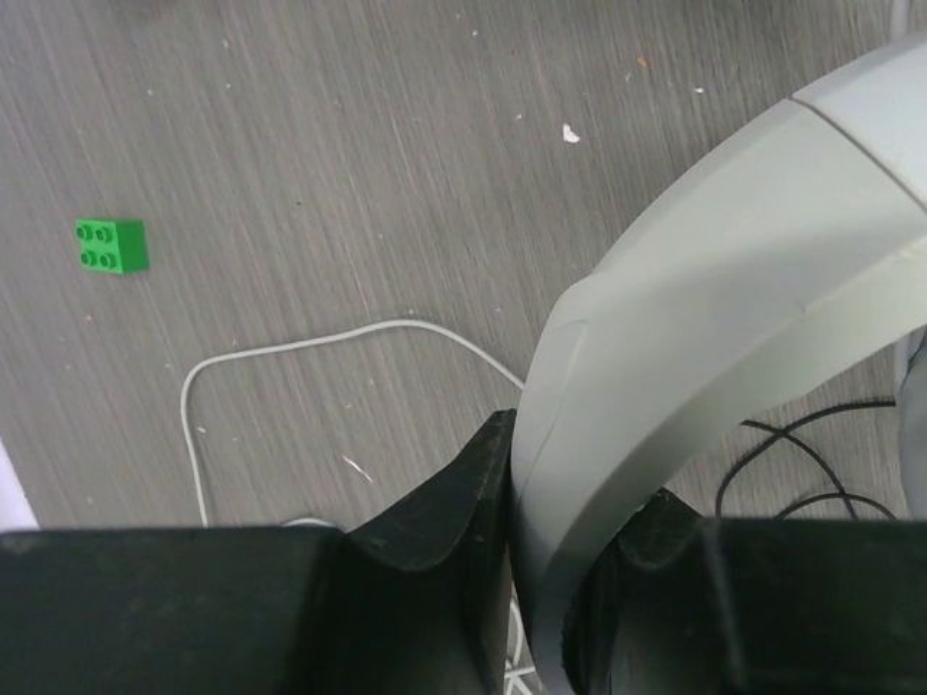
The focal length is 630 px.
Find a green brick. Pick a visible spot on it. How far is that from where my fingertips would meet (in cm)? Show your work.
Where the fingertips would meet: at (545, 426), depth ~ 14.9 cm
Green brick: at (110, 238), depth ~ 38.1 cm
Ahead = object depth - fingertip depth = 38.1 - 14.9 = 23.2 cm
Right of the fingertips ~ -27.2 cm
Down from the fingertips ~ -8.8 cm
Distance = sqrt(ahead**2 + right**2 + down**2) = sqrt(23.2**2 + (-27.2)**2 + (-8.8)**2) = 36.8 cm
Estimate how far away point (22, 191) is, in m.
0.42
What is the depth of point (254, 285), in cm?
38.2
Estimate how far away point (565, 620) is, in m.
0.09
